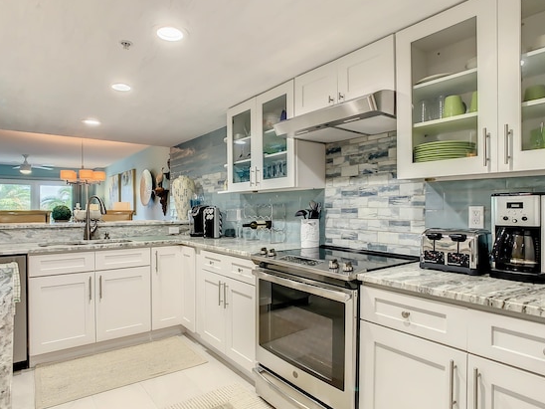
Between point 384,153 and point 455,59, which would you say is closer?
point 455,59

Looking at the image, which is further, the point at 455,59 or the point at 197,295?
the point at 197,295

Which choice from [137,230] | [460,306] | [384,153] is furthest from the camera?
[137,230]

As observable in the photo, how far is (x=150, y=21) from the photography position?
68.8 inches

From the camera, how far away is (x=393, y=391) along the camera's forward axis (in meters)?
1.52

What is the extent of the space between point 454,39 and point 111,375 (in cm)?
304

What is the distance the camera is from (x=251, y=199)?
3563 mm

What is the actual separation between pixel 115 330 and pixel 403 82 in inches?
114

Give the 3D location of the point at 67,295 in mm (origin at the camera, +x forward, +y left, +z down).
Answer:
(2767, 1654, 729)

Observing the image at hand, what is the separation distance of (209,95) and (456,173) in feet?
6.37

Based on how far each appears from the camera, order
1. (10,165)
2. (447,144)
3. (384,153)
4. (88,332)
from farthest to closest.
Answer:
1. (10,165)
2. (88,332)
3. (384,153)
4. (447,144)

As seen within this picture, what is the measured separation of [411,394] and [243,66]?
2040mm

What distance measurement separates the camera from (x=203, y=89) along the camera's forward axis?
8.83 feet

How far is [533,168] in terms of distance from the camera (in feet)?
4.67

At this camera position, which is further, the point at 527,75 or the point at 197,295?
the point at 197,295

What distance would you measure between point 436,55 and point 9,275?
2.33 meters

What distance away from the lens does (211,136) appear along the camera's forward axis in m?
4.10

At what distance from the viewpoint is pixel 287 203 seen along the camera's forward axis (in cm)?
307

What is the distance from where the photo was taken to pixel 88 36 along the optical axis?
187 cm

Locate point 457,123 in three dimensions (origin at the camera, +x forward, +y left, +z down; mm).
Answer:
(1713, -885, -383)

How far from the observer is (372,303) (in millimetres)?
1614

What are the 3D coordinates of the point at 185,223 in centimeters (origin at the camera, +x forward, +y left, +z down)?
(416, 104, 23)

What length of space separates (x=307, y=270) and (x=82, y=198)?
375 inches
